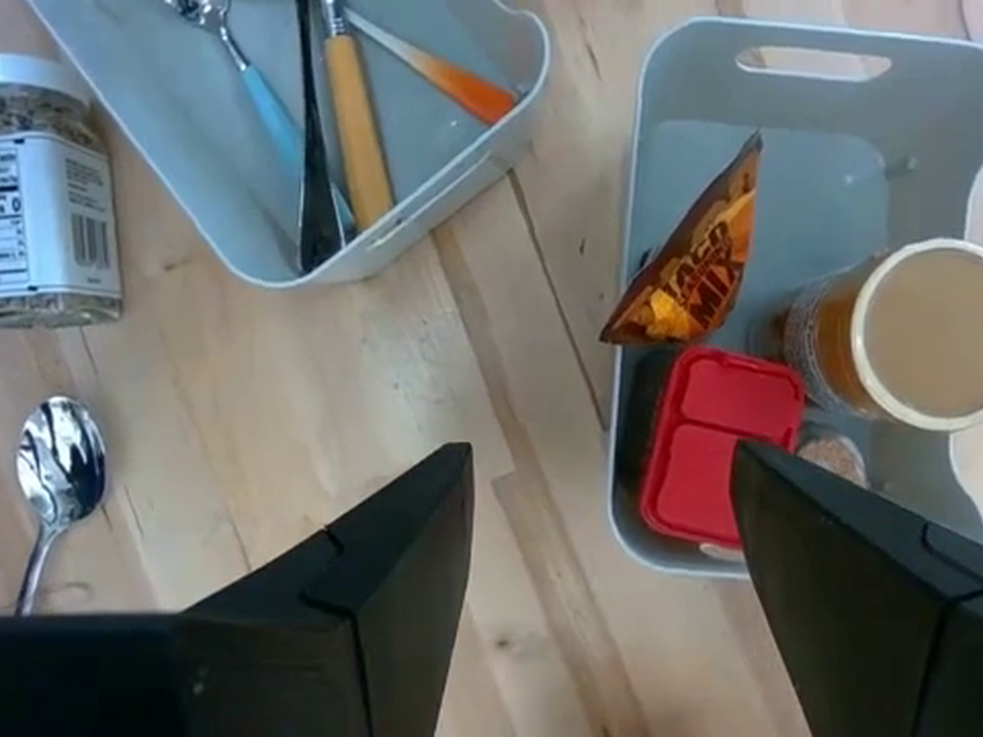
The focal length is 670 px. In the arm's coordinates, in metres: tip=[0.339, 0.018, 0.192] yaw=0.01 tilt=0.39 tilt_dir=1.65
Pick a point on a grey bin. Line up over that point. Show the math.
Grey bin: pixel (967, 123)
Where the gripper would land: (587, 416)
Error right in the picture ≈ 0.146 m
Error up in the picture ≈ 0.116 m
Picture right, in the arm's axes = (cos(yaw), sin(yaw)) = (cos(0.01), sin(0.01)) = (1.000, 0.010)
Picture up, in the arm's axes = (-sin(yaw), cos(yaw)) = (-0.010, 1.000)
Move = error right * picture right + error up * picture up = 0.146 * (1.000, 0.010) + 0.116 * (-0.010, 1.000) = (0.145, 0.117) m
New position = tip + move = (0.339, 0.018) + (0.145, 0.117) = (0.484, 0.135) m
Length of the move = sqrt(0.145^2 + 0.117^2) = 0.186 m
Lined up already (within 0.02 m)? 0.186 >= 0.02, so no
